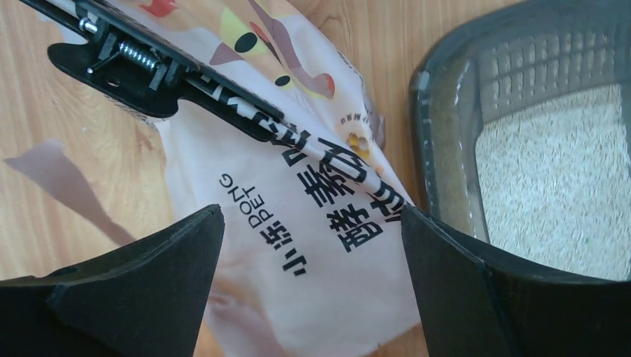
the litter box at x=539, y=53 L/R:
Right.
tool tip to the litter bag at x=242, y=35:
89 mm.
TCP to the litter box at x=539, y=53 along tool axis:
130 mm.
